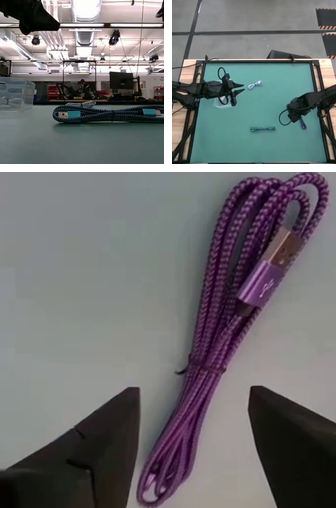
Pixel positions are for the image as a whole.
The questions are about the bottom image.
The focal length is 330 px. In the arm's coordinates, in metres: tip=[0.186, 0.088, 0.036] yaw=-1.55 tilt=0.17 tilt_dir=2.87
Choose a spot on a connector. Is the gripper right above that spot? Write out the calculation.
Connector: at (263, 276)
Spot straight below the gripper: (199, 350)
Offset right in the image ~ 0.022 m
Offset up in the image ~ 0.034 m
Image right, in the arm's axes = (cos(yaw), sin(yaw)) = (cos(-1.55), sin(-1.55)) = (0.021, -1.000)
Image up, in the arm's axes = (-sin(yaw), cos(yaw)) = (1.000, 0.021)
Move = offset right * image right + offset up * image up = 0.022 * (0.021, -1.000) + 0.034 * (1.000, 0.021) = (0.034, -0.021) m
New position = tip + move = (0.186, 0.088) + (0.034, -0.021) = (0.220, 0.067) m
Distance to move = sqrt(0.034**2 + (-0.021)**2) = 0.040 m
Lined up (within 0.02 m)? 0.040 >= 0.02, so no
